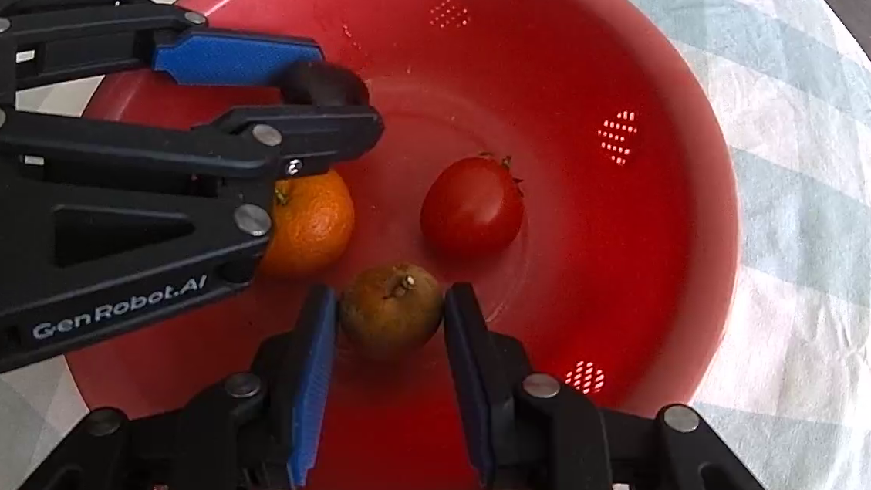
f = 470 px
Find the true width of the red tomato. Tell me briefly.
Somewhere near 0.032 metres.
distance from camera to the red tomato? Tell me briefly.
0.139 metres, roughly.
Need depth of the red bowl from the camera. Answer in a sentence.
Its depth is about 0.173 metres.
